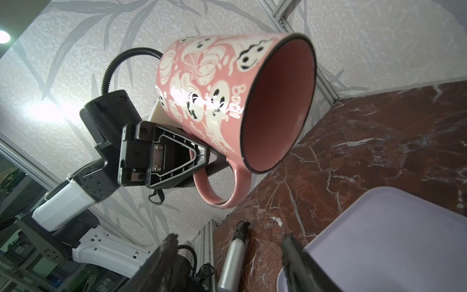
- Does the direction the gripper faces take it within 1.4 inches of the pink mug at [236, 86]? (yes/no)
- No
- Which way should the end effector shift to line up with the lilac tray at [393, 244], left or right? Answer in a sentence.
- It's right for the lilac tray.
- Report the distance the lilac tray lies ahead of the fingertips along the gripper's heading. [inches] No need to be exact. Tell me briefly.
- Looks like 4 inches.
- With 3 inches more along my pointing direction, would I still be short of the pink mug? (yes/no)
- No
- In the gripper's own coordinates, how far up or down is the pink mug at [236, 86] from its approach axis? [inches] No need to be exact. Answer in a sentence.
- Move the gripper 3 inches up.
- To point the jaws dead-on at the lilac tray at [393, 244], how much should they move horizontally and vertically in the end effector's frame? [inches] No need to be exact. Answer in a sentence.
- Go 10 inches right and 5 inches down.
